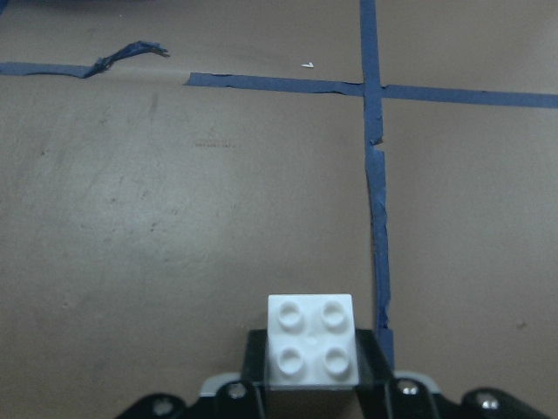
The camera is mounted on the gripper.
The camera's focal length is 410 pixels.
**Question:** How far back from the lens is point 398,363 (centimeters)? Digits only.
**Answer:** 16.3

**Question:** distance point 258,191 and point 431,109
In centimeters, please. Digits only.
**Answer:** 10.8

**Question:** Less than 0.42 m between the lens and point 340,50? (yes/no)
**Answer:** Yes

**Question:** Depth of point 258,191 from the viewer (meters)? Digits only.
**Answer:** 0.200

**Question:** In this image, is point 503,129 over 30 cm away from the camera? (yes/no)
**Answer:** No

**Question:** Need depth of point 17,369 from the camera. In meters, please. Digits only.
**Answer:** 0.161

